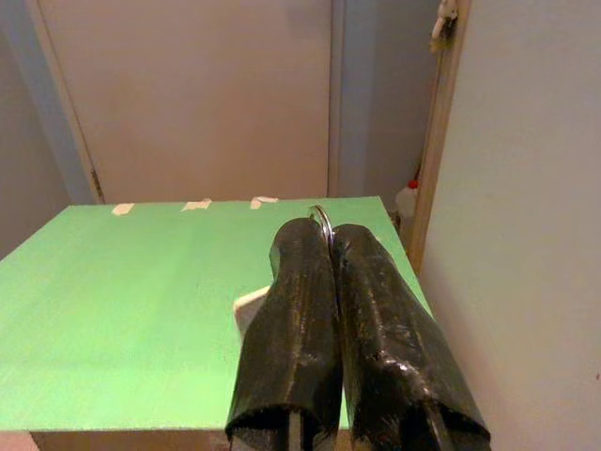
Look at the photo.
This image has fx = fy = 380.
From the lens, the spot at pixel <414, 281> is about 505 millimeters away.
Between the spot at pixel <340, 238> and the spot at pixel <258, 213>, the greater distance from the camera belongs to the spot at pixel <258, 213>.
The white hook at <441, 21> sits 770 millimeters from the camera.
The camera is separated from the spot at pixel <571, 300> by 251 millimeters.
